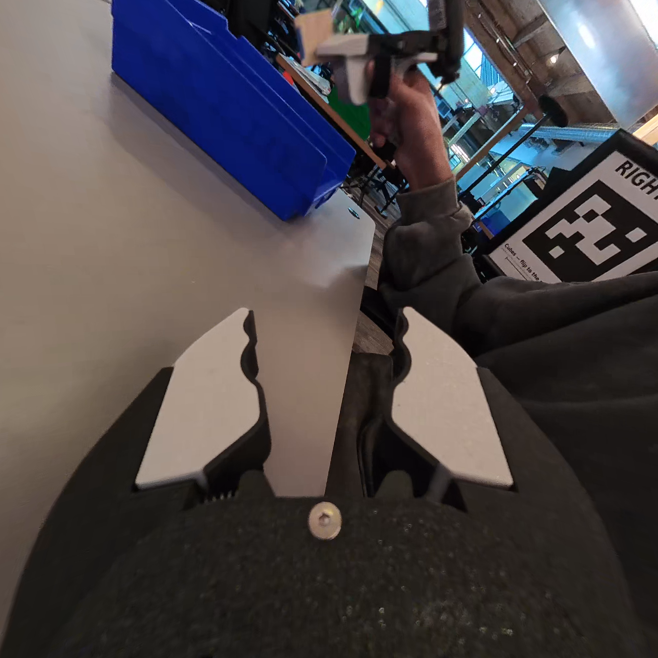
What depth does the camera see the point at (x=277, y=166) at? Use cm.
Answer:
34.2 centimetres
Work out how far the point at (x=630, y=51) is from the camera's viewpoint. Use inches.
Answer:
106.3 inches
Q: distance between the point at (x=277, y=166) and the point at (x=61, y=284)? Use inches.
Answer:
10.5 inches
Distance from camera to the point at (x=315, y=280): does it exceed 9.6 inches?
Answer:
yep
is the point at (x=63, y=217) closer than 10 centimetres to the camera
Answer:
nope
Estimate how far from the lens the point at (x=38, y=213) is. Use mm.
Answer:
180 millimetres
